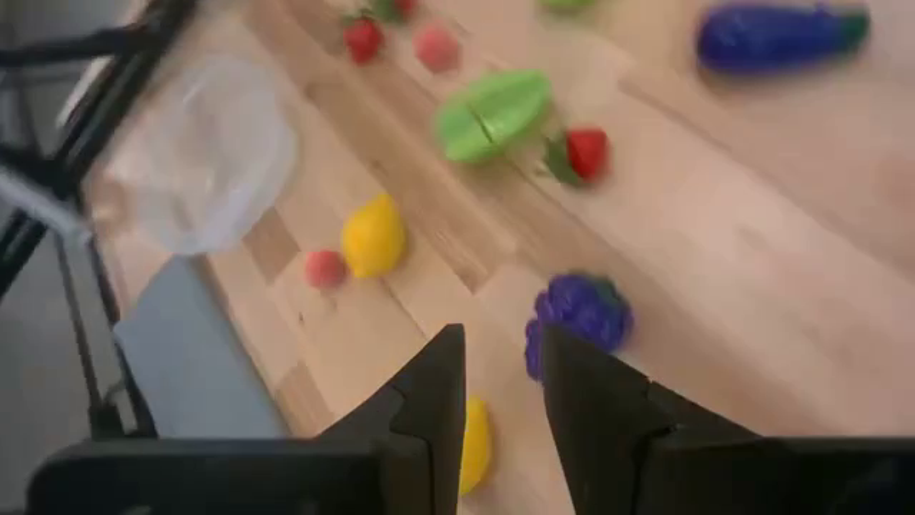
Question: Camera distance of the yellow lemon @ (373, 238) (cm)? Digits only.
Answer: 30.7

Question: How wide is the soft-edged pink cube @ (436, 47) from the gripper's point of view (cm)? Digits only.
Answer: 3.6

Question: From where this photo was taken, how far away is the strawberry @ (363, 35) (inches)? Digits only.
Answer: 14.8

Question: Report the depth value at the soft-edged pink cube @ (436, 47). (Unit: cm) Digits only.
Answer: 34.0

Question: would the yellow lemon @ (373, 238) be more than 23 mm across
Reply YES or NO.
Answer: YES

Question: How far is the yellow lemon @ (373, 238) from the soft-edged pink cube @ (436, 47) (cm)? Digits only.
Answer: 15.0

